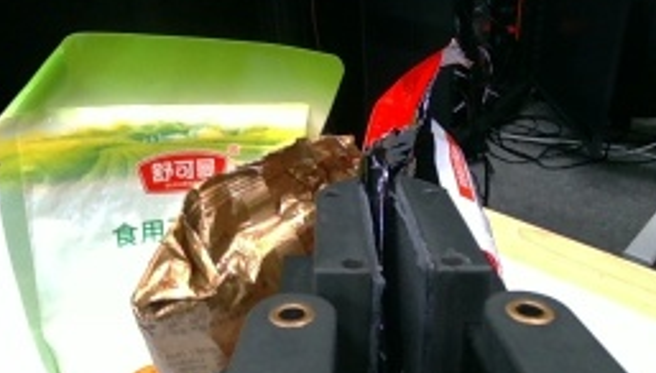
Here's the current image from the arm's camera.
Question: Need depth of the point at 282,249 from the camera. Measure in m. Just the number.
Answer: 0.168

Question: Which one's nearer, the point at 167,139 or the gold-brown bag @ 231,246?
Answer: gold-brown bag @ 231,246

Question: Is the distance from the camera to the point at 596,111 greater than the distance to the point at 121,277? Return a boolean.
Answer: True

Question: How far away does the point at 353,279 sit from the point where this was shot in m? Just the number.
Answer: 0.077

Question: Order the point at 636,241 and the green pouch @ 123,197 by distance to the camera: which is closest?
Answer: green pouch @ 123,197

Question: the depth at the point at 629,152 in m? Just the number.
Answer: 1.719

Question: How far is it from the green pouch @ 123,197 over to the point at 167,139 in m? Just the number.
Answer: 0.033

